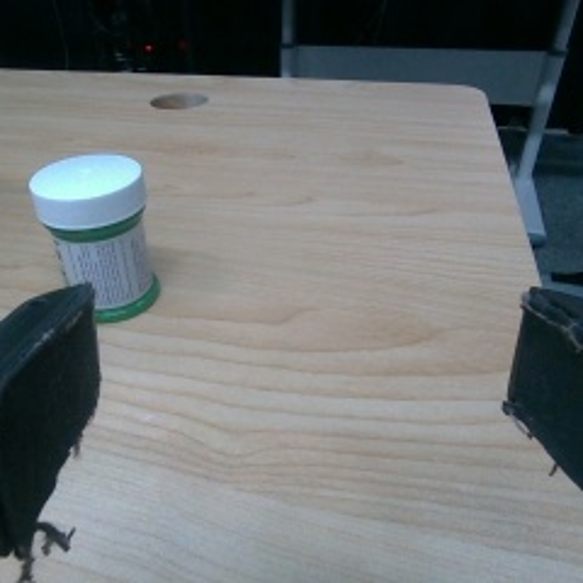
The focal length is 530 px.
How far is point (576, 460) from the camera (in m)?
0.08
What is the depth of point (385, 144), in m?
0.35
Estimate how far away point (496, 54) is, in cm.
141.9
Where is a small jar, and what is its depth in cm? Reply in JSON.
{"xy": [91, 188], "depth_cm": 18.1}
